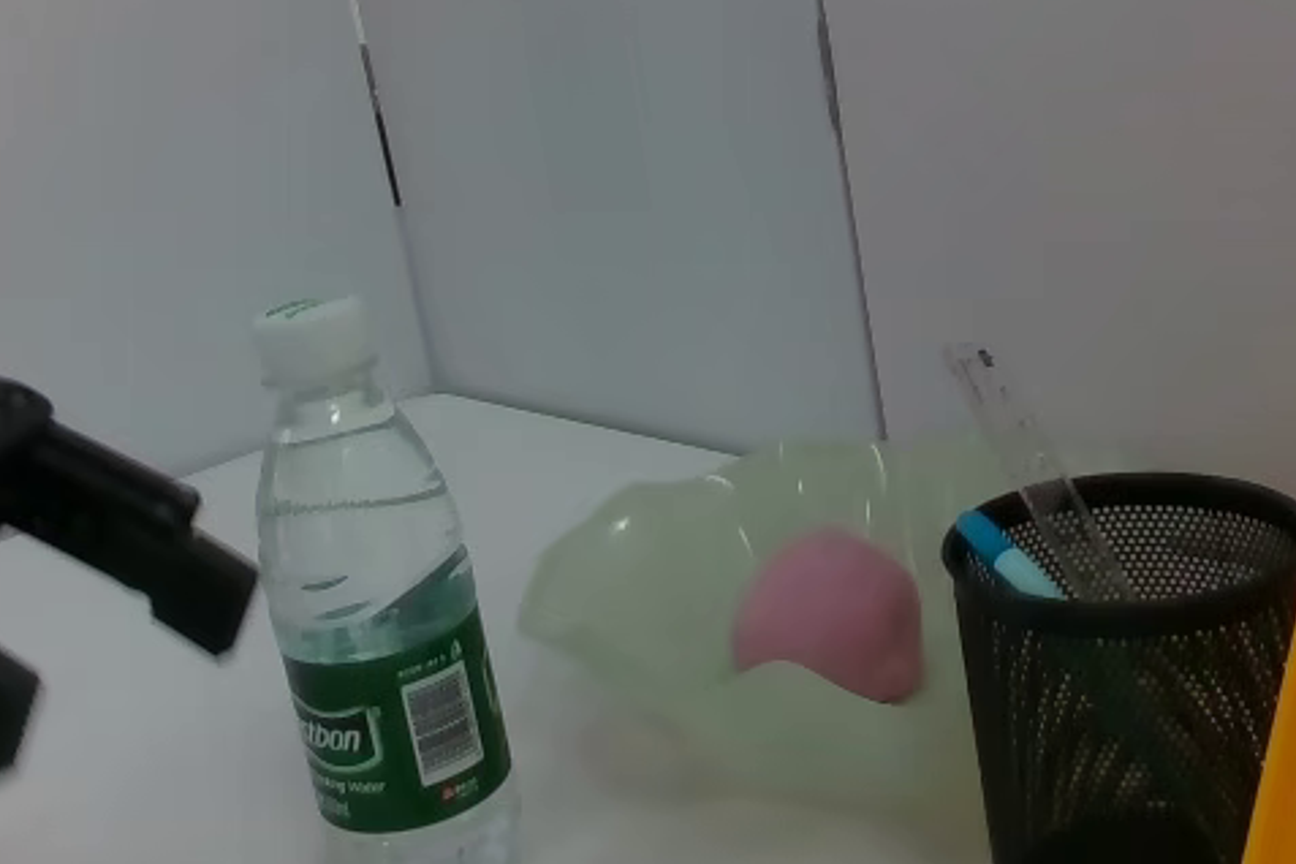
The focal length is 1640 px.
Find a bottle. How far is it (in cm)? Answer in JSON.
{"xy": [368, 574], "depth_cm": 45.5}
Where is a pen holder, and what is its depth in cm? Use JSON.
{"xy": [1123, 710], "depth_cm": 36.9}
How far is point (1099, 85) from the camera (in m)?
0.602
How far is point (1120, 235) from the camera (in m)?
0.613
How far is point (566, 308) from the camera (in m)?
0.933
